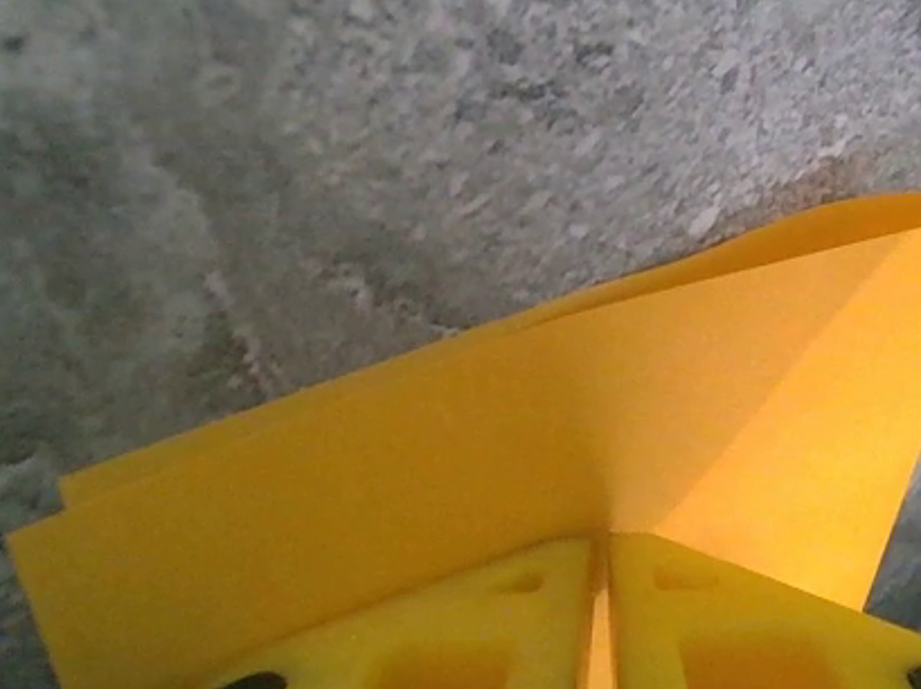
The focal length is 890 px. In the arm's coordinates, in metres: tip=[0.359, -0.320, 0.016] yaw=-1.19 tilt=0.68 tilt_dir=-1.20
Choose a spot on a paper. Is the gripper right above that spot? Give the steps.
Paper: at (732, 399)
Spot straight below the gripper: (584, 577)
Error right in the picture ≈ 0.017 m
Error up in the picture ≈ 0.018 m
Picture right, in the arm's axes = (cos(yaw), sin(yaw)) = (cos(-1.19), sin(-1.19)) = (0.372, -0.928)
Picture up, in the arm's axes = (-sin(yaw), cos(yaw)) = (0.928, 0.372)
Move = error right · picture right + error up · picture up = 0.017 · (0.372, -0.928) + 0.018 · (0.928, 0.372) = (0.023, -0.009) m
New position = tip + move = (0.359, -0.320) + (0.023, -0.009) = (0.382, -0.329) m
Distance to move = √(0.023² + (-0.009)²) = 0.025 m
Lined up (within 0.02 m)? 0.025 ≥ 0.02, so no
